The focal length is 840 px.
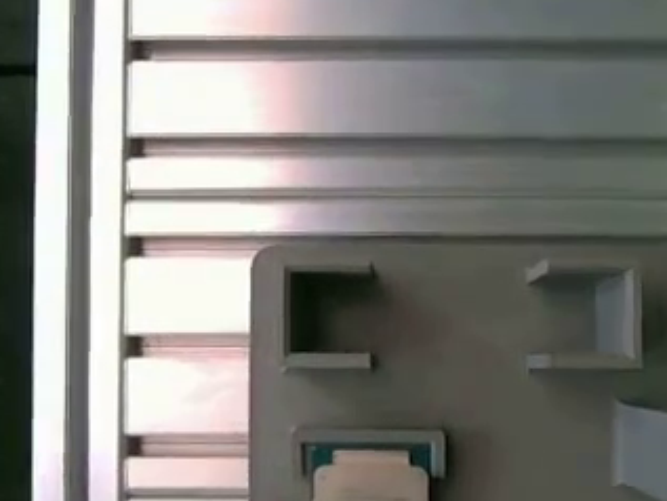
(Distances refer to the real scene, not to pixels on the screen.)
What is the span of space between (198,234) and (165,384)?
6.1cm

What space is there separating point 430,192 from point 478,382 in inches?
3.06

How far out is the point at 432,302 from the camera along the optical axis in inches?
12.77

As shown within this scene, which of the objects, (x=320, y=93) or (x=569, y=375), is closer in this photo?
(x=569, y=375)

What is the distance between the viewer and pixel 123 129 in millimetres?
346

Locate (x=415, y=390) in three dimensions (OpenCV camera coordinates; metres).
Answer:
(0.032, 0.054, 0.320)

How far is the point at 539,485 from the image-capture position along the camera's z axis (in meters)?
0.314

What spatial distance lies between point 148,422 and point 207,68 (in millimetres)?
144

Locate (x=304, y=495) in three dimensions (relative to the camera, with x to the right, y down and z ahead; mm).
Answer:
(-11, 95, 316)

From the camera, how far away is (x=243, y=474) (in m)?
0.327

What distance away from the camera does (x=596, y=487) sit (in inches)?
12.31

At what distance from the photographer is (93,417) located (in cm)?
33.2

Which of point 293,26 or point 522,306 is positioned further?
point 293,26

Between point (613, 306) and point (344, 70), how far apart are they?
141 mm

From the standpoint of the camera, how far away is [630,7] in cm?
34.1

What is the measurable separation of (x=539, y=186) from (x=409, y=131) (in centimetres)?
5.7

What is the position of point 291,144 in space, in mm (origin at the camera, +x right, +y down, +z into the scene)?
(-17, -42, 343)

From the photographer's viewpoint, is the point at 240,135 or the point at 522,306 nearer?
the point at 522,306

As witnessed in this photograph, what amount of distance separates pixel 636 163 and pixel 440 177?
3.10 inches

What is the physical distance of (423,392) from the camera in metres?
0.320

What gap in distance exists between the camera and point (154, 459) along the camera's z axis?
33.0 cm
